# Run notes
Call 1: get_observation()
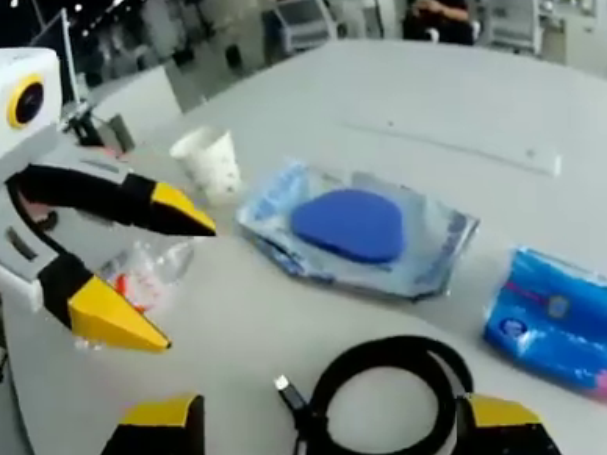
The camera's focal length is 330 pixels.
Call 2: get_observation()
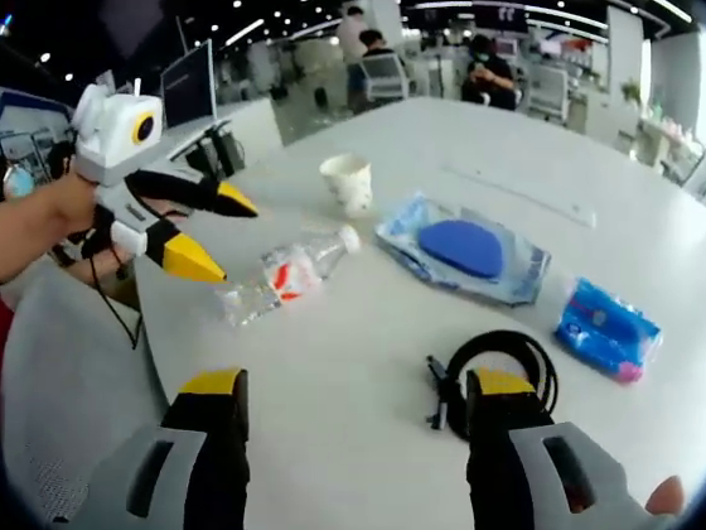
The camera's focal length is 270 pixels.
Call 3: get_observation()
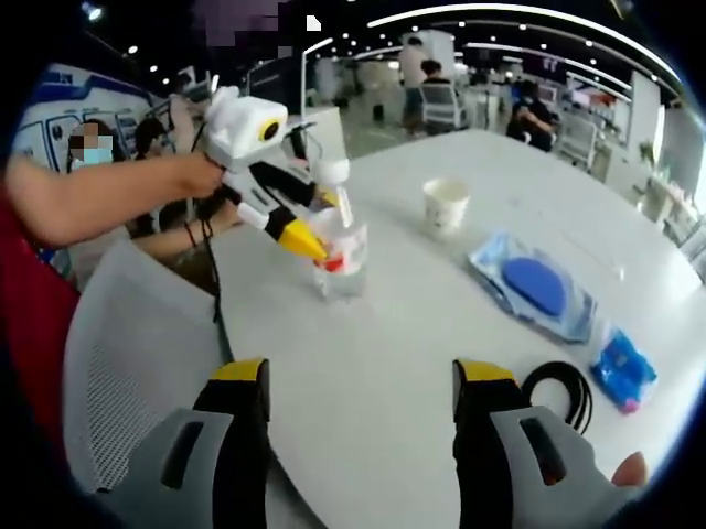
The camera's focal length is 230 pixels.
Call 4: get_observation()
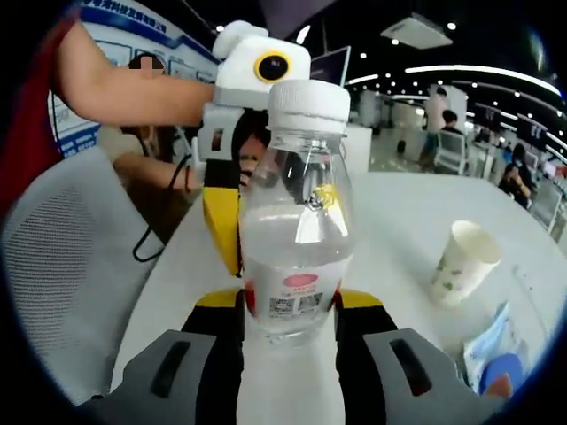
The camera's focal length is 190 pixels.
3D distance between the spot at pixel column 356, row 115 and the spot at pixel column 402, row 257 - 481.6cm
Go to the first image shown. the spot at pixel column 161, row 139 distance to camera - 64.3cm
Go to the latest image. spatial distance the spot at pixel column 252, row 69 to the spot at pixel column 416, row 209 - 37.0cm
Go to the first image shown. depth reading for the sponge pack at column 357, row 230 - 28.2cm
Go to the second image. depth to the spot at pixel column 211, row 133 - 56.4cm
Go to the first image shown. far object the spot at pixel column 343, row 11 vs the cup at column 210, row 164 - the spot at pixel column 343, row 11
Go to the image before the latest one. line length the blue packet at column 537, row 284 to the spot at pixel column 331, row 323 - 28.2cm
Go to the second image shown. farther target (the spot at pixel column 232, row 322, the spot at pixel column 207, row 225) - the spot at pixel column 207, row 225
